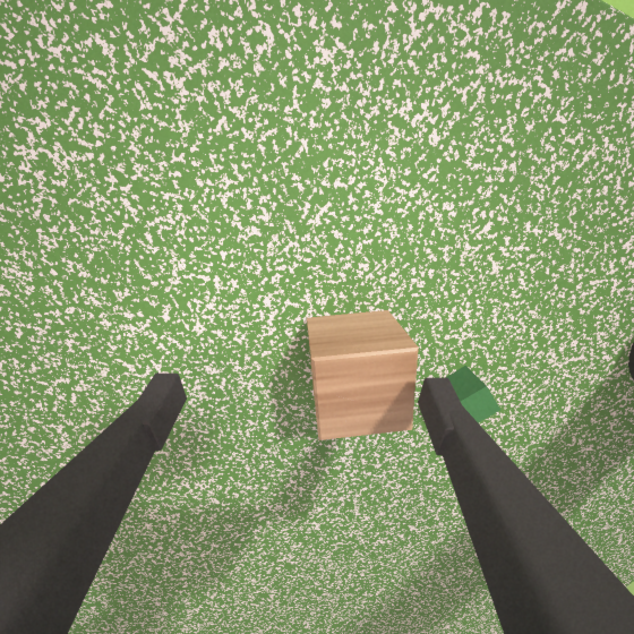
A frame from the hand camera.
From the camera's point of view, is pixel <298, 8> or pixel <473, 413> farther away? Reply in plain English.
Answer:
Probably pixel <473, 413>.
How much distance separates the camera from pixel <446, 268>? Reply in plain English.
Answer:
Maybe 16.7 cm.
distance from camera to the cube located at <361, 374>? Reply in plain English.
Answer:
13.2 cm, roughly.
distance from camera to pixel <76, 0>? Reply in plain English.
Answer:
11.3 cm or so.
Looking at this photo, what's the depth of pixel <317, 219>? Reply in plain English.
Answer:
About 15.1 cm.
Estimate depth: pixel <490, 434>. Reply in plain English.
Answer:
It's 21.9 cm away.
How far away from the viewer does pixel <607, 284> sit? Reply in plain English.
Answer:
Around 17.8 cm.
